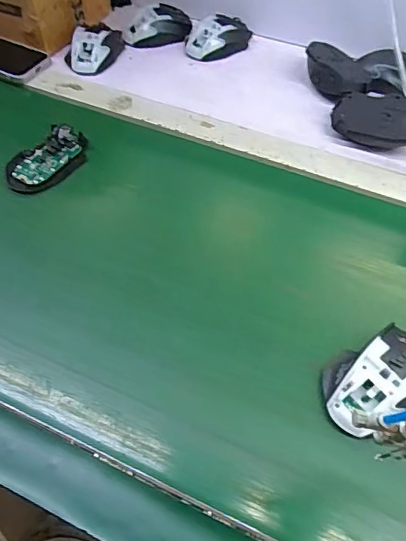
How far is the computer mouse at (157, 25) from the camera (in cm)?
76.2
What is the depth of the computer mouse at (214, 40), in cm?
74.8
